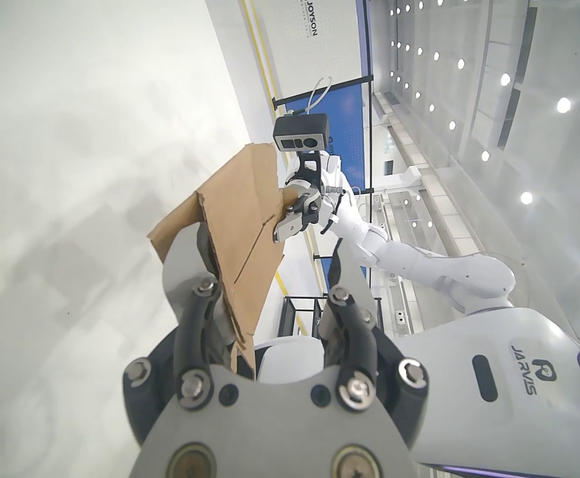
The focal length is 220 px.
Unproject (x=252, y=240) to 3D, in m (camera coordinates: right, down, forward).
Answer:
(-0.023, -0.002, 0.203)

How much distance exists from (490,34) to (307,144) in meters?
5.585

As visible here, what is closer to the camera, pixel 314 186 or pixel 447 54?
pixel 314 186

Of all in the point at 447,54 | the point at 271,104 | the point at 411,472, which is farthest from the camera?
the point at 447,54

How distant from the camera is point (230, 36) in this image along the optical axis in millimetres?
1777

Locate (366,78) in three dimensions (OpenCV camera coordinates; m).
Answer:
(1.004, -1.843, 2.344)

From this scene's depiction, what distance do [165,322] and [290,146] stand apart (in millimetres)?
290

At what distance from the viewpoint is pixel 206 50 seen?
0.409 meters

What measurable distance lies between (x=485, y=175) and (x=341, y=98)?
3.454m

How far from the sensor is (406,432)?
54 millimetres

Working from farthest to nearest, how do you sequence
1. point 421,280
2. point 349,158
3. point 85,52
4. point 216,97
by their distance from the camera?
point 349,158 > point 421,280 > point 216,97 > point 85,52

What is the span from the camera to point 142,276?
26.2 centimetres

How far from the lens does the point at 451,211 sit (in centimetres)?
464.9

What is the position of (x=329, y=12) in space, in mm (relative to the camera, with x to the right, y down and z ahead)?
(523, -2330, 2029)

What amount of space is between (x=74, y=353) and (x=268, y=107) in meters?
2.922

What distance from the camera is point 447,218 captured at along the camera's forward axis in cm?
461.1

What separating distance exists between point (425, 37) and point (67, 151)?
730.3 centimetres

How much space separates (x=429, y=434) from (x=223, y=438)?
0.451 metres

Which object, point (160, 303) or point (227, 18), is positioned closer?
point (160, 303)

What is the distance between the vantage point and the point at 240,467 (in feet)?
0.141

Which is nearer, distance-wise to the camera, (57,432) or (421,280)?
(57,432)

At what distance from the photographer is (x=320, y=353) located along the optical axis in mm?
510

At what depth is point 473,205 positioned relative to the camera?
4196mm
